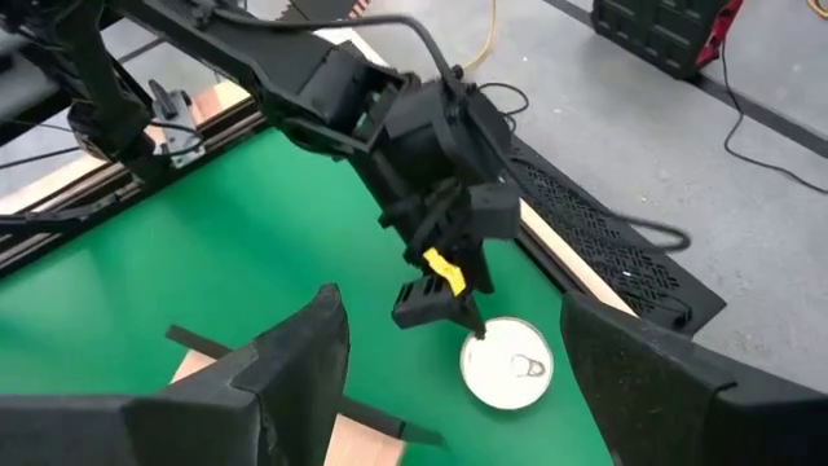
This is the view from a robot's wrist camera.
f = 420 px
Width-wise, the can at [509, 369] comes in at nine centimetres.
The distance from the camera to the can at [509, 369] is thirty-nine centimetres.
